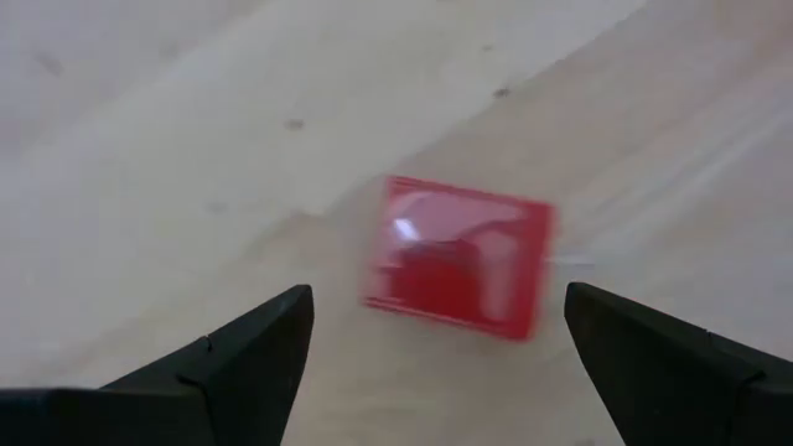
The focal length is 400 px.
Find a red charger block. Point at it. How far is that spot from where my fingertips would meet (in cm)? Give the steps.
Where the fingertips would meet: at (437, 297), depth ≈ 11.0 cm
Red charger block: at (461, 248), depth ≈ 16.0 cm
Ahead = object depth − fingertip depth = 16.0 − 11.0 = 5.0 cm
Right of the fingertips ≈ 1.4 cm
Down from the fingertips ≈ -1.1 cm
Total distance = √(ahead² + right² + down²) = √(5.0² + 1.4² + (-1.1)²) = 5.3 cm
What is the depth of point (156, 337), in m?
0.187
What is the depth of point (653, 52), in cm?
18.2
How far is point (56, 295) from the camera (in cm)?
19.4
